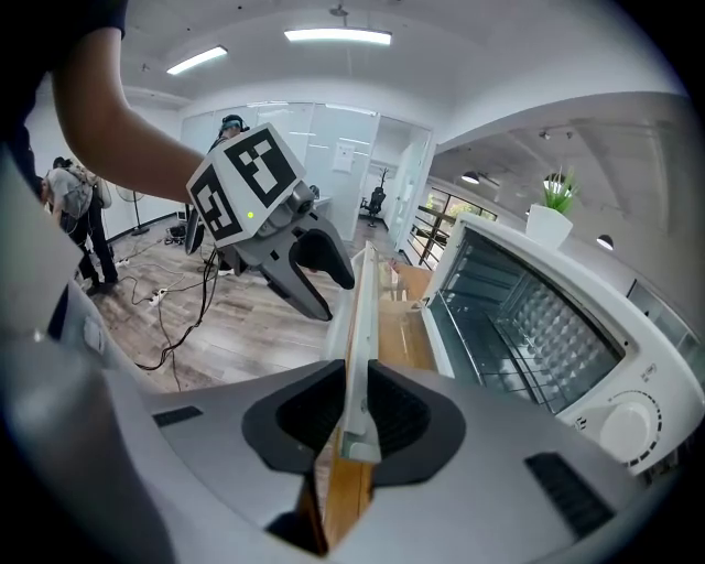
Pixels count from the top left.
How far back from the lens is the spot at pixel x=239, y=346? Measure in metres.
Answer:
about 0.95 m
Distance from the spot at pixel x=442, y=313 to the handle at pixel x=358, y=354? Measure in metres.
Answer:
about 0.33 m
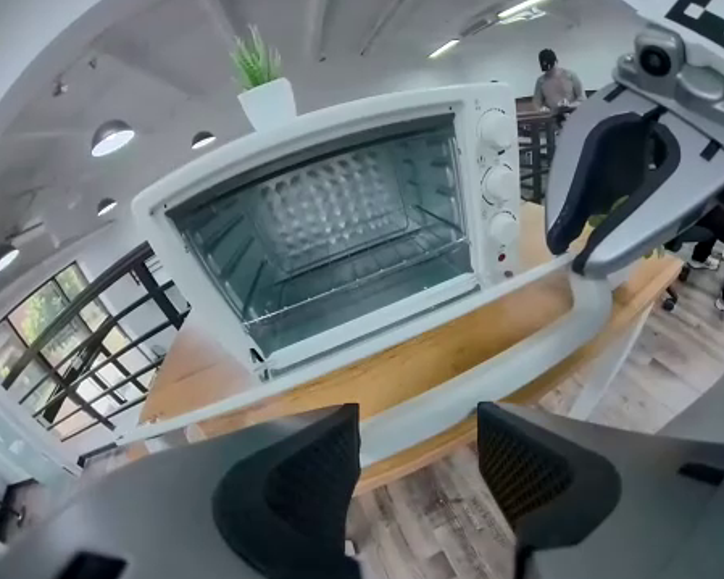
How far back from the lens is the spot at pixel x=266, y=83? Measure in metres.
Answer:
about 0.20 m
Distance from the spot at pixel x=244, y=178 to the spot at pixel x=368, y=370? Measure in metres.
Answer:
about 0.25 m
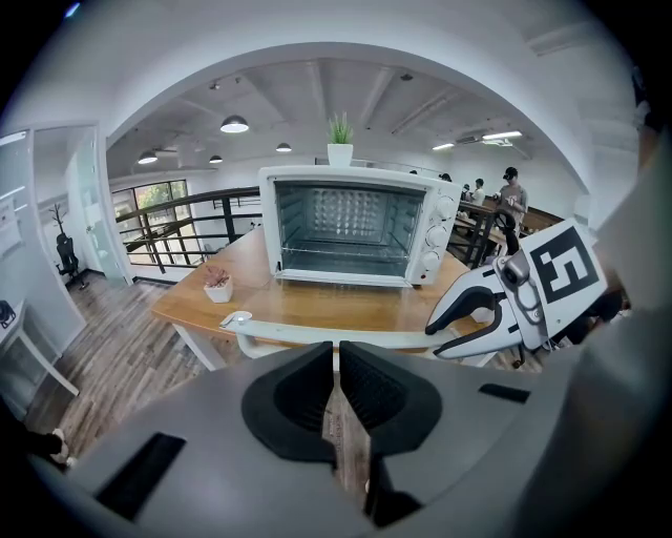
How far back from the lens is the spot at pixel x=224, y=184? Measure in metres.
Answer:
about 5.06 m
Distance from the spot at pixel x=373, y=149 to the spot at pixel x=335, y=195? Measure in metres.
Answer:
about 5.59 m
